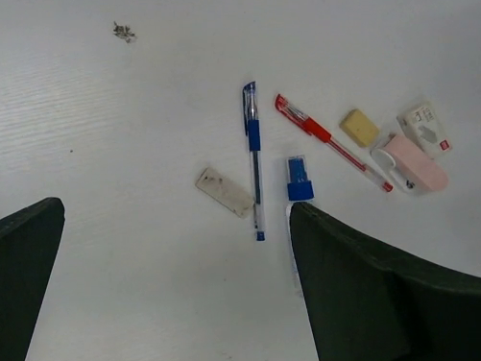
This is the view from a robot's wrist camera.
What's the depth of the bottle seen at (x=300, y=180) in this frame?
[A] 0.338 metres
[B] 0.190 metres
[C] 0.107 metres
[A]
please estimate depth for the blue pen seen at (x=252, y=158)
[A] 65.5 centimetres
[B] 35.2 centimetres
[B]
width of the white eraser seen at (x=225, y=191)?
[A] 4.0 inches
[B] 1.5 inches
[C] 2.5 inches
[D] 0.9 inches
[D]
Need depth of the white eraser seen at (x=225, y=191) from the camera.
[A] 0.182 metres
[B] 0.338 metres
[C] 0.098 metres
[B]
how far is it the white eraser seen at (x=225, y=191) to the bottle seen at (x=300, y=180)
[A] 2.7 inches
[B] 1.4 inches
[A]
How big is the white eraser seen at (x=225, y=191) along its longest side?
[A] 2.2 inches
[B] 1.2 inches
[A]
